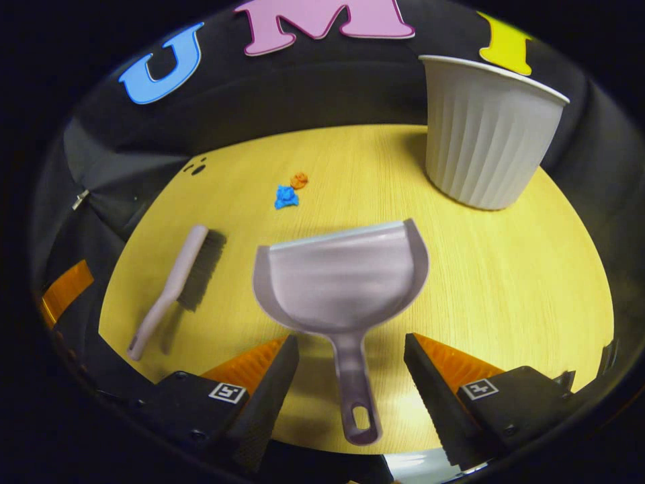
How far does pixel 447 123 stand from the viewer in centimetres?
19.6

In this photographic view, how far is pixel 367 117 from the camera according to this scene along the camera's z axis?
48.8 cm

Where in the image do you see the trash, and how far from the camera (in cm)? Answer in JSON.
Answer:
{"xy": [288, 191], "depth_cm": 34.5}

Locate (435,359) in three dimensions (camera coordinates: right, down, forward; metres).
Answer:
(0.062, 0.076, 0.092)

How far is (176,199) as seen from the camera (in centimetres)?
47.6

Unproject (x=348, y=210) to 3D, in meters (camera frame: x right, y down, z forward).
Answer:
(0.038, -0.053, 0.316)

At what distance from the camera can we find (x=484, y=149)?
0.18 m

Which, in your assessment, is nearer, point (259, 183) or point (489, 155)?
point (489, 155)

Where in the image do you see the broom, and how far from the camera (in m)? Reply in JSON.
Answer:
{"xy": [177, 289], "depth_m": 0.231}

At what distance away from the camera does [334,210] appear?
323mm

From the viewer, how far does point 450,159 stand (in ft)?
0.76

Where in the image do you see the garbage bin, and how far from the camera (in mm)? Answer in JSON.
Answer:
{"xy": [488, 134], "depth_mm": 160}

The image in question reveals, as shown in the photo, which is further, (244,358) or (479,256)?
(479,256)

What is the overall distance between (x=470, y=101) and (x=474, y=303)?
0.26 m

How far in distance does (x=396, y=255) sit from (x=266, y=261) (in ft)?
0.53

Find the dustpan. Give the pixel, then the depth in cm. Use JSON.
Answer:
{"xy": [342, 282], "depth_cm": 23.9}

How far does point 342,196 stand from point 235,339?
0.28 meters

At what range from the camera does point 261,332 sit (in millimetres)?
229

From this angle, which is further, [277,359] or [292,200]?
[292,200]

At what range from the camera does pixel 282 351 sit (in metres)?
0.12

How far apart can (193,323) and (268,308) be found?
0.15 meters
